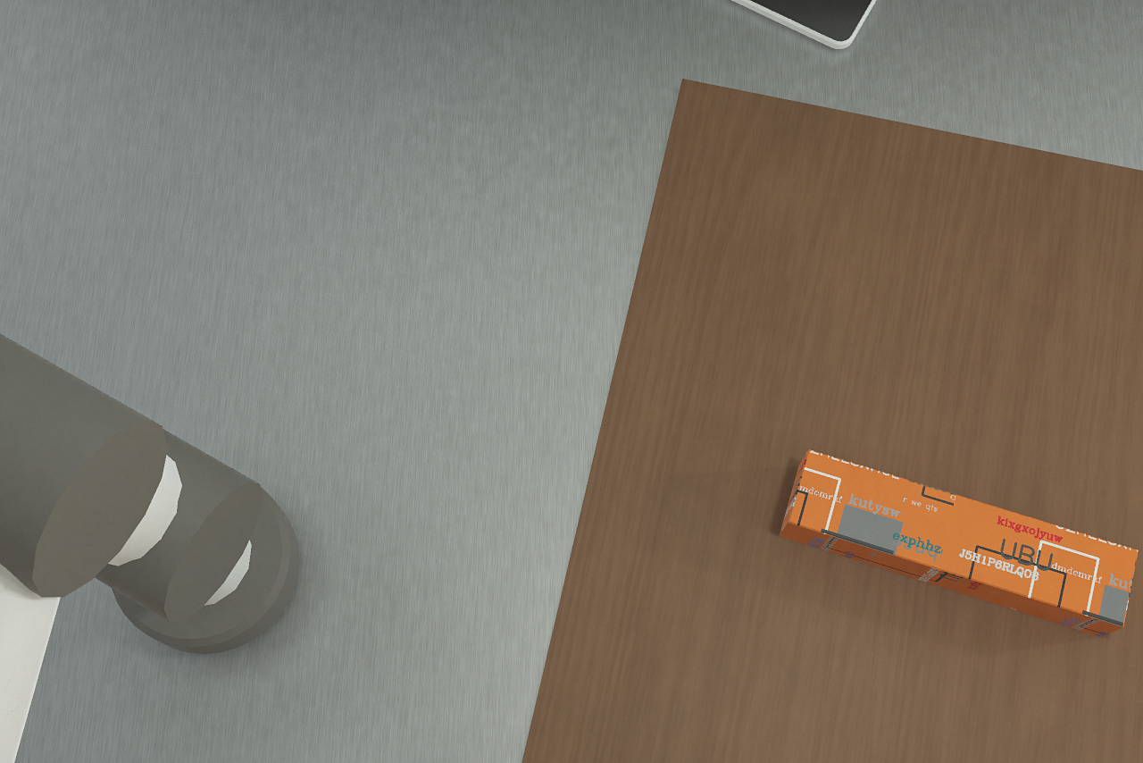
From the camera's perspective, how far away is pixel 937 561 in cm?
79.0

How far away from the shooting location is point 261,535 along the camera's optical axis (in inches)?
31.47

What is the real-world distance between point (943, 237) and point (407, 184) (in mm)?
356

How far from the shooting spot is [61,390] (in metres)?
0.537

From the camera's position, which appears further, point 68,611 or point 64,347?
point 64,347

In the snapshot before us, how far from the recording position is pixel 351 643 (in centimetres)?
81.3

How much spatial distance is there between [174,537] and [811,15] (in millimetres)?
566

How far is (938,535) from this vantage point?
0.795 m

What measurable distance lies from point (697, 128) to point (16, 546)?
21.91 inches

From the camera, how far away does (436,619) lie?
0.818 m

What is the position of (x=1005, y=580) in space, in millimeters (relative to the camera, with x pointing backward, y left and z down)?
(-787, -249, 114)

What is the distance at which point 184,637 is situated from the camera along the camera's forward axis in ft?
2.559

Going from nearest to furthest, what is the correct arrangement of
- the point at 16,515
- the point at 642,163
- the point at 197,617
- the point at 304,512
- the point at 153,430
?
the point at 16,515 → the point at 153,430 → the point at 197,617 → the point at 304,512 → the point at 642,163

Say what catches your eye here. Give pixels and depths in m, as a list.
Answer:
- box [960,544]: 0.793 m

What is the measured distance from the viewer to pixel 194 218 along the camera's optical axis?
2.971ft

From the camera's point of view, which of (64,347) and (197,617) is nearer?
(197,617)

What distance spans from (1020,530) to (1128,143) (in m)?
0.301

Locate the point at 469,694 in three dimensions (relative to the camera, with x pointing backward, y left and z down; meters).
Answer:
(-0.804, 0.060, 0.184)
